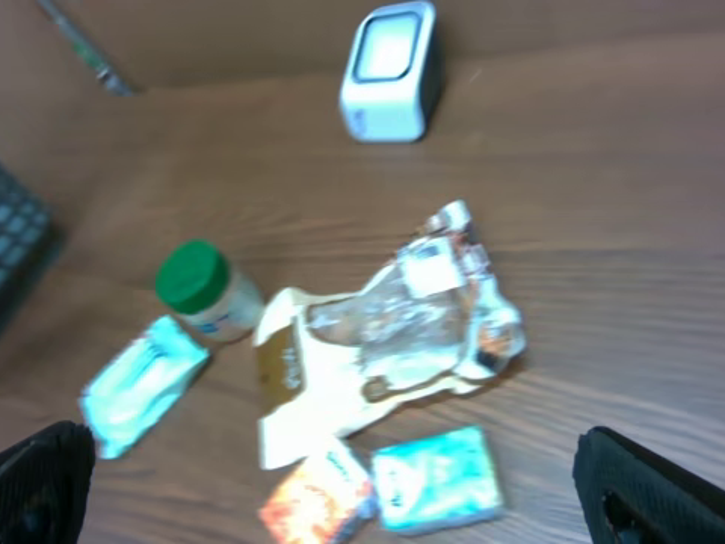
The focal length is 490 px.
- what depth is the jar located at [203, 286] at
Answer in mm. A rough figure will do. Digits only.
= 408
- L/R offset to the jar located at [203, 286] from the tips? Answer in mm. A rough figure will do. Digits only. Use signs: + is right.
= -120
